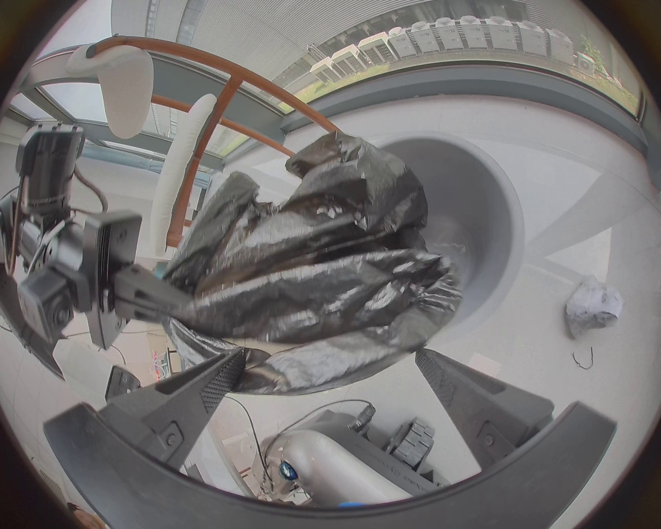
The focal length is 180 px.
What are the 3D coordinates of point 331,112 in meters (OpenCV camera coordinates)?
(0.006, -0.580, 0.555)

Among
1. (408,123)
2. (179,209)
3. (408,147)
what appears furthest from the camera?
(408,123)

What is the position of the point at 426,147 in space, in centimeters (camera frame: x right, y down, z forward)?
(10.2, -12.3, 15.3)

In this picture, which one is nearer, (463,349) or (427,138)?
(427,138)

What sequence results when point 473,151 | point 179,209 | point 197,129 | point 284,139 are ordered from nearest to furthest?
point 473,151, point 197,129, point 179,209, point 284,139

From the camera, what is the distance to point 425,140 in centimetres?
14.9

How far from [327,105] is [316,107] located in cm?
7.8

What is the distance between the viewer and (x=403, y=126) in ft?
1.31

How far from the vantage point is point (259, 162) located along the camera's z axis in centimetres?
101.6

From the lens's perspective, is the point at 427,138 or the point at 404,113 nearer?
the point at 427,138

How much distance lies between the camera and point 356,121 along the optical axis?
1.657ft

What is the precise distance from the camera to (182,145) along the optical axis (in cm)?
21.6

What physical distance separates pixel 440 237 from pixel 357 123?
476mm

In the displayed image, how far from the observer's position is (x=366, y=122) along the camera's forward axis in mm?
479

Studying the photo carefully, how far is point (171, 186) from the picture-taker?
22.5cm

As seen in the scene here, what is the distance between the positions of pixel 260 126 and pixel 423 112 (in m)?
0.75

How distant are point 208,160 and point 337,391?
238.5cm

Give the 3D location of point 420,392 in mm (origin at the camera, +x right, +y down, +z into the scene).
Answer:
(206, 288, 322)

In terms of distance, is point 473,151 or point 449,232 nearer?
point 473,151

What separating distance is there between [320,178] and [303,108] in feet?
1.24

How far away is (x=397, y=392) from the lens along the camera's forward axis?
35.6cm

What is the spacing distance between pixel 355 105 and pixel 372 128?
0.13 metres

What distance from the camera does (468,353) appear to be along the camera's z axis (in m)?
0.28
